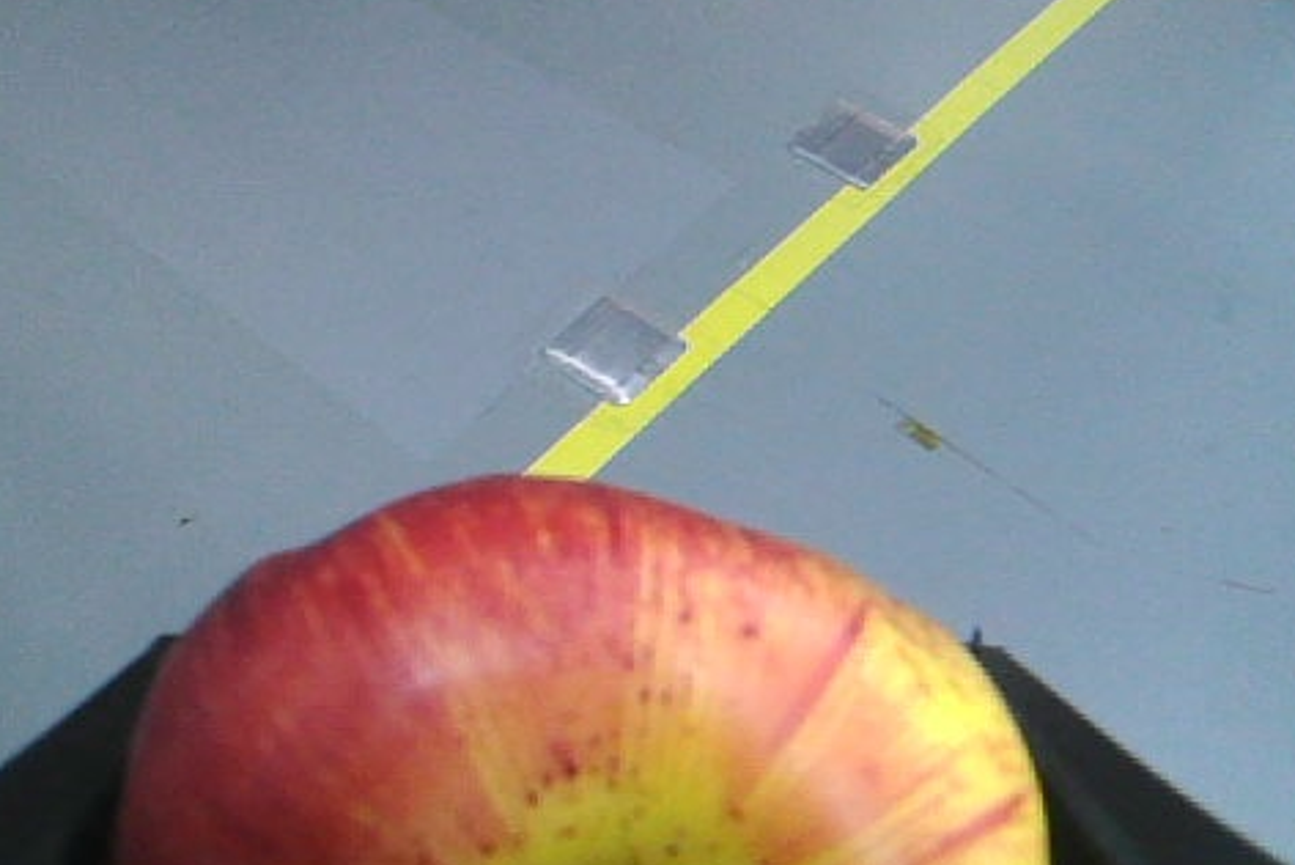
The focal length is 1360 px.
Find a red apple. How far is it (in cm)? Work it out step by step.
Pixel: (544, 786)
Endpoints: (124, 789), (1035, 789)
Span in pixels = 1035 − 124 = 911 px
Real span ≈ 6.2 cm
Distance from the camera = focal length × real span / span in pixels = 1360 × 6.2 / 911 = 9.3 cm
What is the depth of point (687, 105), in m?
1.735
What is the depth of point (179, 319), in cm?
151.3
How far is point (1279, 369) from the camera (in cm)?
144.7
